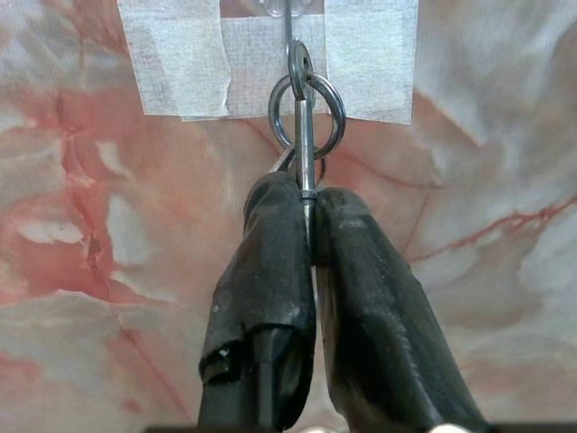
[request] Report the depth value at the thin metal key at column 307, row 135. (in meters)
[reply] 0.129 meters
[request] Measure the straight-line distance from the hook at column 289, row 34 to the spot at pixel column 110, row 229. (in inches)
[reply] 4.2 inches
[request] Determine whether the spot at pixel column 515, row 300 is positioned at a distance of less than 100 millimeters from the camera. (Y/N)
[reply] N
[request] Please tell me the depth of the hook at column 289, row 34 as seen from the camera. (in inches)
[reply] 4.9 inches
